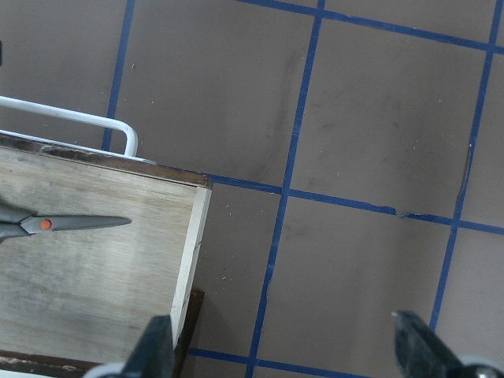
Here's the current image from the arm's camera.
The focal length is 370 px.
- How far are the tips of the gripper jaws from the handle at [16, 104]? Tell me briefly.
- 31.7 centimeters, roughly.
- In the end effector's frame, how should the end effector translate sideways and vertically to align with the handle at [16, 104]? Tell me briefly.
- Move 23.0 centimeters to the left and 11.8 centimeters up.
